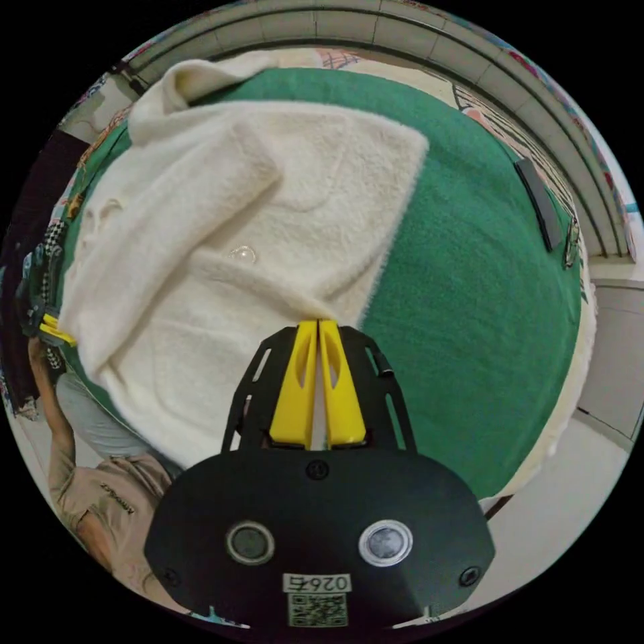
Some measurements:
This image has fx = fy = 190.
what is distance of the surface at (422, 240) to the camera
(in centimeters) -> 18.4 cm
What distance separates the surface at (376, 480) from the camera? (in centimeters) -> 4.1 cm
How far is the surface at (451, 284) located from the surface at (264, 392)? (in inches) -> 8.8 in
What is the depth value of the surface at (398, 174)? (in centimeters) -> 14.7 cm
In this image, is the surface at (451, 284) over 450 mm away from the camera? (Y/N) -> N
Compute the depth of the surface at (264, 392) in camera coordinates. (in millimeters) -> 74 mm
